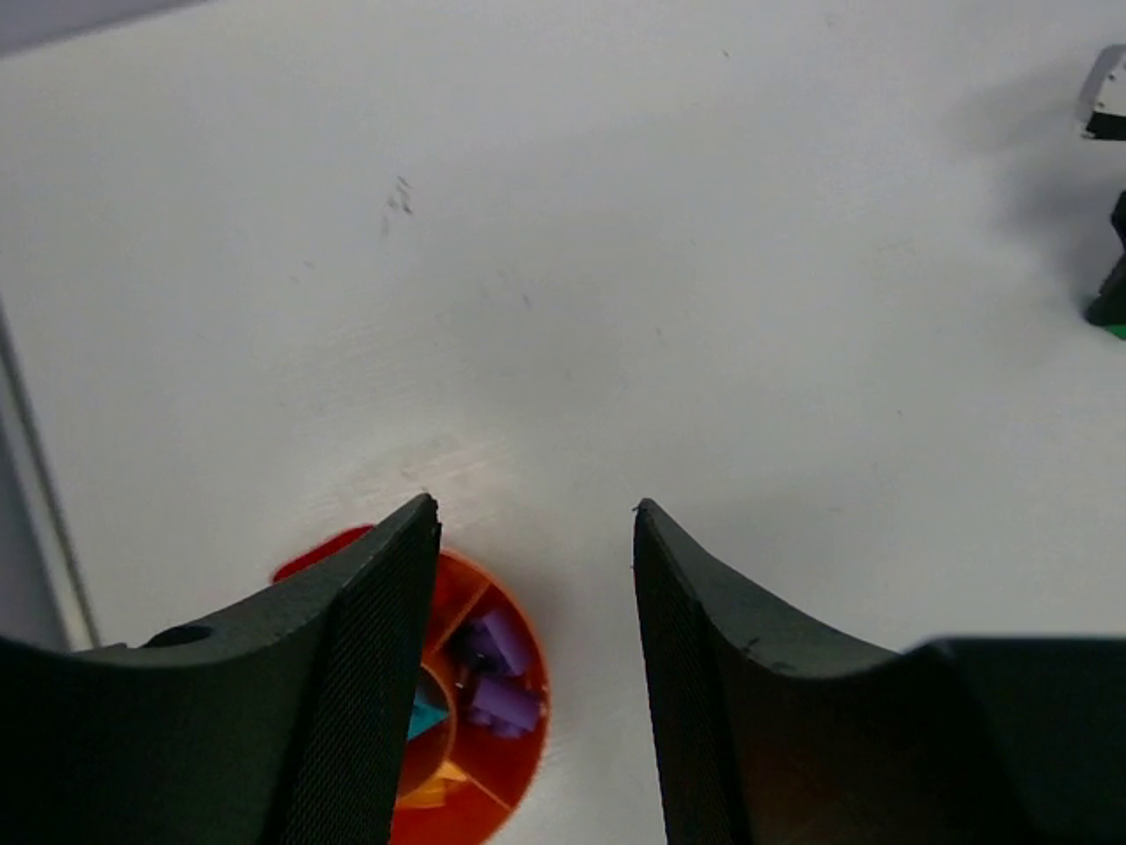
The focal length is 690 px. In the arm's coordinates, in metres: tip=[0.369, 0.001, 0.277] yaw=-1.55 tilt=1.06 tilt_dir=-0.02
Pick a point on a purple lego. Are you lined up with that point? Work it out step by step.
Purple lego: at (505, 708)
Where the gripper would land if lowered straight down: (523, 536)
Error right in the image: about -0.007 m
Error up in the image: about -0.081 m
Image right, in the arm's axes = (cos(yaw), sin(yaw)) = (cos(-1.55), sin(-1.55)) = (0.021, -1.000)
Image up, in the arm's axes = (-sin(yaw), cos(yaw)) = (1.000, 0.021)
Move = error right * image right + error up * image up = -0.007 * (0.021, -1.000) + (-0.081) * (1.000, 0.021) = (-0.081, 0.005) m
New position = tip + move = (0.369, 0.001) + (-0.081, 0.005) = (0.288, 0.006) m
Distance to move = sqrt((-0.081)^2 + 0.005^2) = 0.081 m
Lined up (within 0.02 m)? 0.081 >= 0.02, so no
